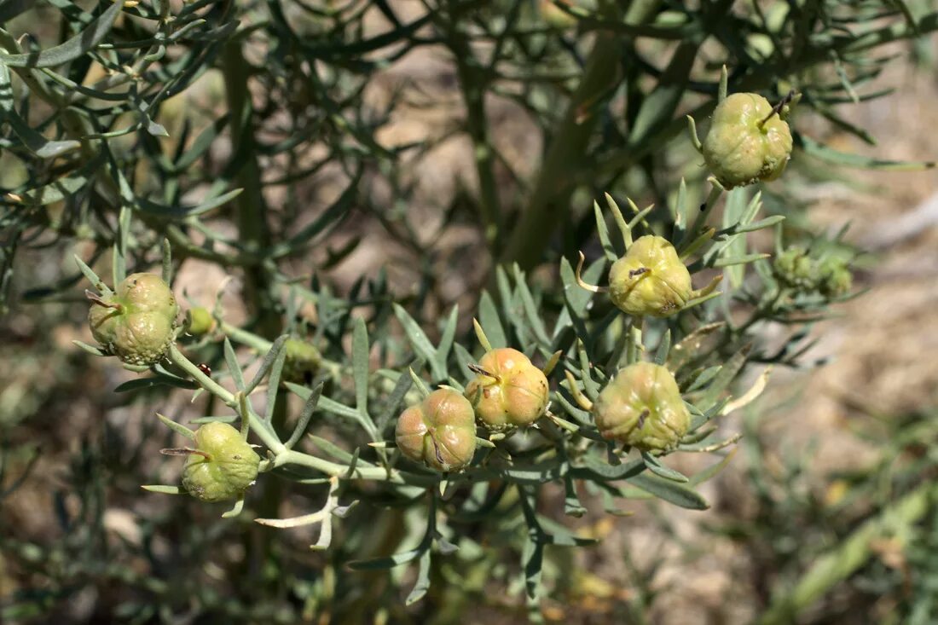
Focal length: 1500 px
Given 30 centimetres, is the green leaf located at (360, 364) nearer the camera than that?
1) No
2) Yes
2)
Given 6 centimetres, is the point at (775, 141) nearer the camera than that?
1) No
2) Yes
1)
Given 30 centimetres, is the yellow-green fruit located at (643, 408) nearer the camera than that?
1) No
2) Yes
2)
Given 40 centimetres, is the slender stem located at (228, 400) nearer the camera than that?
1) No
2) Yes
2)
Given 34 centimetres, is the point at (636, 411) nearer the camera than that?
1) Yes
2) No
1)
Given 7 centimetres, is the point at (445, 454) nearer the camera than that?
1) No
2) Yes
1)
